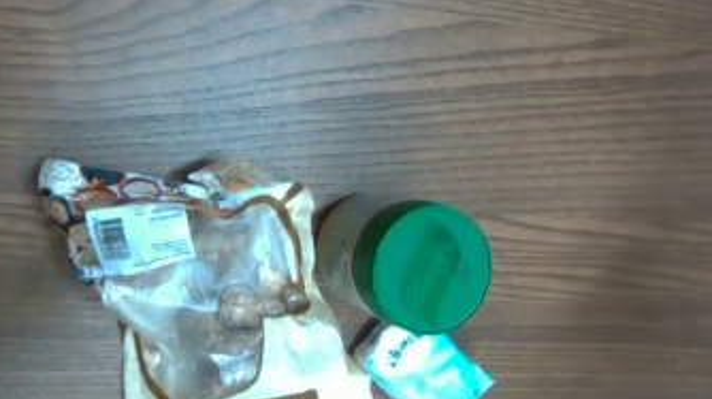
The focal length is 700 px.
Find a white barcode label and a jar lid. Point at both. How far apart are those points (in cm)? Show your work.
White barcode label: at (141, 233), depth ≈ 34.6 cm
Jar lid: at (421, 254), depth ≈ 34.0 cm
Offset in the image plane ≈ 13.8 cm
Depth offset = 34.6 − 34.0 = 0.6 cm
Straight-line distance = √(offset in the image plane² + depth offset²) = √(13.8² + 0.6²) = 13.8 cm
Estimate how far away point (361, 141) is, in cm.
41.7
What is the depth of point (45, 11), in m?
0.367
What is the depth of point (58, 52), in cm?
37.0
